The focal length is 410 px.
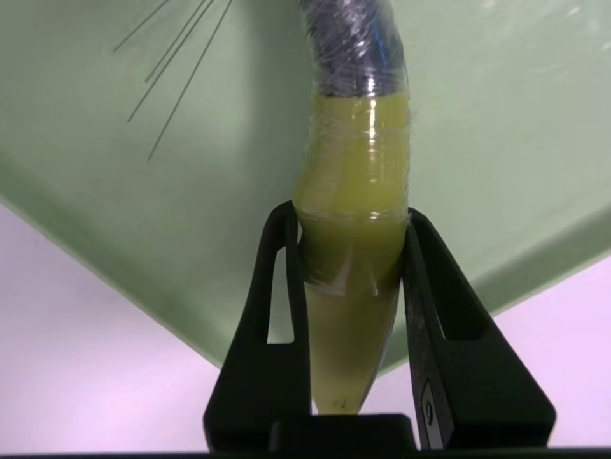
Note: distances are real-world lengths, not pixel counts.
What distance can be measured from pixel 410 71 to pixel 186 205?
0.079 meters

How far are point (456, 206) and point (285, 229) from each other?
0.058 meters

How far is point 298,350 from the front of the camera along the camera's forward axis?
3.14 inches

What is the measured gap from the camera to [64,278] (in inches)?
6.03

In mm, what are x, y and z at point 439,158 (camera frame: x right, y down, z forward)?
(41, -21, 123)

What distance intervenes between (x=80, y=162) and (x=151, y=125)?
2.7 cm

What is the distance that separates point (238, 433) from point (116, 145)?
0.095m

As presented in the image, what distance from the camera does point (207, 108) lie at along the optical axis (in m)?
0.119

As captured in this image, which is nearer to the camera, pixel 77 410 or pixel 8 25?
pixel 8 25

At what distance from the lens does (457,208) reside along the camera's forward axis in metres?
0.131

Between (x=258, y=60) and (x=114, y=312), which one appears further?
(x=114, y=312)

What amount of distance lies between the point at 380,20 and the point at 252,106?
1.93 inches

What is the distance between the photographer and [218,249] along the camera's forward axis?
5.58 inches

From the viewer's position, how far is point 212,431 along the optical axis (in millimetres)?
66

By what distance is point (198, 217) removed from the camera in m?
0.136

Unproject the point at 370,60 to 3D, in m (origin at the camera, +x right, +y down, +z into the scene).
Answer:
(0.013, -0.034, 0.081)

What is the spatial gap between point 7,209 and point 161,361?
81 mm

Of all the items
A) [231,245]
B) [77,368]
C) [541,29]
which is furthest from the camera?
[77,368]

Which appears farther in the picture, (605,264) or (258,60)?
(605,264)

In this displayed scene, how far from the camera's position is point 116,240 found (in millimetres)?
141

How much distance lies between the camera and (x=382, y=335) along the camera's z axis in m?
0.116

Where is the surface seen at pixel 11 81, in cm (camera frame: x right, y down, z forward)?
(-8.3, -4.2, 11.7)

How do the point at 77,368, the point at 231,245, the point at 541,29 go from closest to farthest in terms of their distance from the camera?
the point at 541,29, the point at 231,245, the point at 77,368
